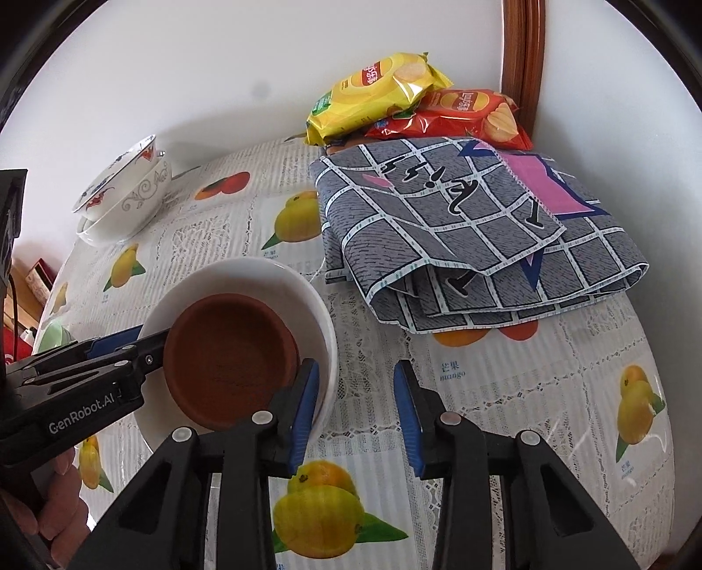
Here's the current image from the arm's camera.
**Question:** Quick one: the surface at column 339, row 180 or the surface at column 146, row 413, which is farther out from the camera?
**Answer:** the surface at column 339, row 180

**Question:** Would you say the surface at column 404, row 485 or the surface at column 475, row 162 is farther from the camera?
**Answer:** the surface at column 475, row 162

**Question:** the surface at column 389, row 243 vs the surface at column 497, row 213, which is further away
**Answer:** the surface at column 497, row 213

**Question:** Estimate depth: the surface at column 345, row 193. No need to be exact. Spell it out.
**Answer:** one hundred seventy-one millimetres

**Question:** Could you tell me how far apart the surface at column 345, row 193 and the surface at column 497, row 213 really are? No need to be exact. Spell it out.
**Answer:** one hundred twenty-one millimetres

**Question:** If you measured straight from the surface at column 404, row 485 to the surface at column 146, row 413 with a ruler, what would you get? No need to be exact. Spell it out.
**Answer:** one hundred forty-eight millimetres

